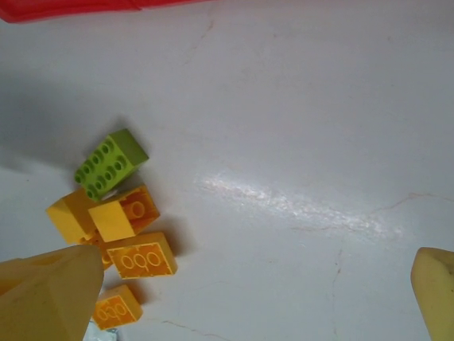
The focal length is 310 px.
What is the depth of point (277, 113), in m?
0.201
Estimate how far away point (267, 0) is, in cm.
18.2
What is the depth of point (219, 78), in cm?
20.8
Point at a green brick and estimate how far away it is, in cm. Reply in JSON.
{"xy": [119, 155], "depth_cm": 23.8}
